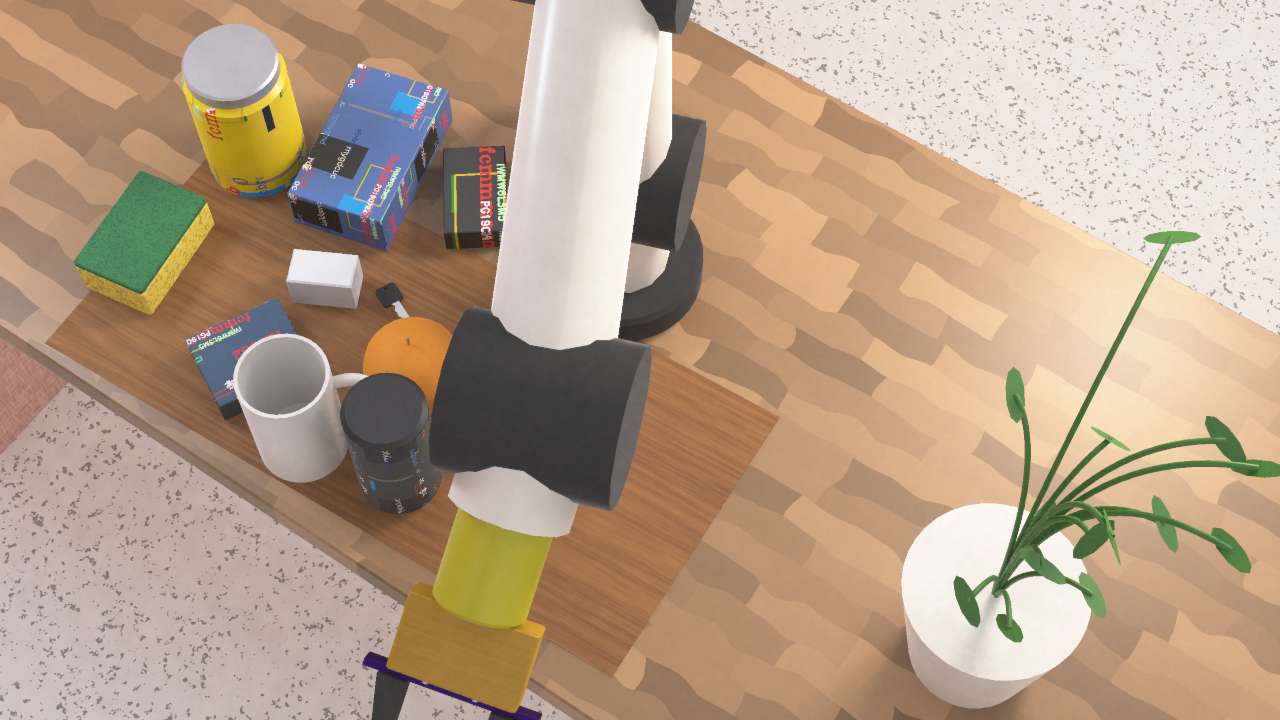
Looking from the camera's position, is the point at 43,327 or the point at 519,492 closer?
the point at 519,492

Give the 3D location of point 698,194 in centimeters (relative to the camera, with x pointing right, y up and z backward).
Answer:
(5.1, 14.5, -165.9)

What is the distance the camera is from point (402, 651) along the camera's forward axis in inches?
47.60

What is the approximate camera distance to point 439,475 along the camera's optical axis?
1.51 metres

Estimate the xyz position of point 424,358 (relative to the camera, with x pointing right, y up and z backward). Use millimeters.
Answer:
(-170, 1, -1498)

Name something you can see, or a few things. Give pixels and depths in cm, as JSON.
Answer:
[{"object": "sponge", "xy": [144, 242], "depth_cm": 158.5}, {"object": "jar", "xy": [244, 110], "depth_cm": 154.6}]

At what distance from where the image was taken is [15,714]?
83.90 inches

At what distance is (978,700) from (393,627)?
0.95 metres

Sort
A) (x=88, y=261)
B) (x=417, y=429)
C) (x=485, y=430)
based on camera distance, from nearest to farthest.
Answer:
(x=485, y=430)
(x=417, y=429)
(x=88, y=261)

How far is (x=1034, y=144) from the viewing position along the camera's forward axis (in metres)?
2.51

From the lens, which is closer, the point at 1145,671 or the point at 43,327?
the point at 1145,671

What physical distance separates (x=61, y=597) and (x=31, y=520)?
109 millimetres

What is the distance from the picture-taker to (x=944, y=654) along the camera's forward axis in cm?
132.9

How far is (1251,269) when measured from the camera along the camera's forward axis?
2416 mm

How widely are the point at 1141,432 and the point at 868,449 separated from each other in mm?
224

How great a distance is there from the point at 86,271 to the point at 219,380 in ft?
0.51

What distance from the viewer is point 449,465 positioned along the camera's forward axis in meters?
1.17

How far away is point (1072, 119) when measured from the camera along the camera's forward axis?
2528mm
